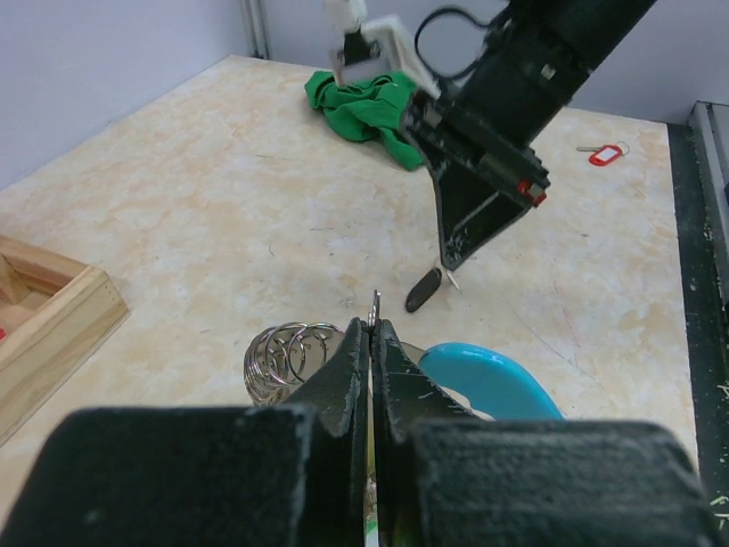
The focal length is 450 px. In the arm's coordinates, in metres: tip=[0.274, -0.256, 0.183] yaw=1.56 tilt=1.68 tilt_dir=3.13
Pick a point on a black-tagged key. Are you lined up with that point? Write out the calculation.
Black-tagged key: at (424, 291)
Going straight down, the gripper lands at: (392, 510)
Offset right in the image ≈ 0.030 m
Offset up in the image ≈ 0.167 m
Image right, in the arm's axes = (cos(yaw), sin(yaw)) = (cos(1.56), sin(1.56)) = (0.011, 1.000)
Image up, in the arm's axes = (-sin(yaw), cos(yaw)) = (-1.000, 0.011)
Move = offset right × image right + offset up × image up = 0.030 × (0.011, 1.000) + 0.167 × (-1.000, 0.011) = (-0.167, 0.032) m
Target = tip + move = (0.274, -0.256) + (-0.167, 0.032) = (0.107, -0.224) m
Distance to move = √((-0.167)² + 0.032²) = 0.170 m
Lined up (within 0.02 m)? 0.170 ≥ 0.02, so no
